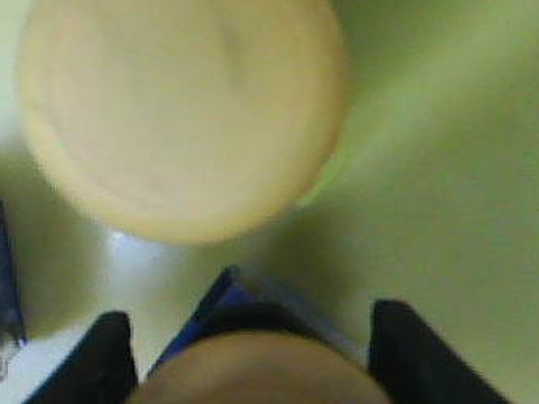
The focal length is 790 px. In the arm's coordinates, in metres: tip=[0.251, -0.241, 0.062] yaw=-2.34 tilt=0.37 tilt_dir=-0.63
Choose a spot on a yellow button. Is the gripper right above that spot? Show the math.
Yellow button: pixel (182, 60)
Going straight down, the gripper lands at: (268, 371)
Offset right in the image ≈ -0.008 m
Offset up in the image ≈ 0.043 m
Image right, in the arm's axes = (cos(yaw), sin(yaw)) = (cos(-2.34), sin(-2.34)) = (-0.696, -0.718)
Image up, in the arm's axes = (-sin(yaw), cos(yaw)) = (0.718, -0.696)
Move = offset right × image right + offset up × image up = -0.008 × (-0.696, -0.718) + 0.043 × (0.718, -0.696) = (0.036, -0.024) m
New position = tip + move = (0.251, -0.241) + (0.036, -0.024) = (0.287, -0.265) m
Distance to move = √(0.036² + (-0.024)²) = 0.043 m
Lined up (within 0.02 m)? 0.043 ≥ 0.02, so no
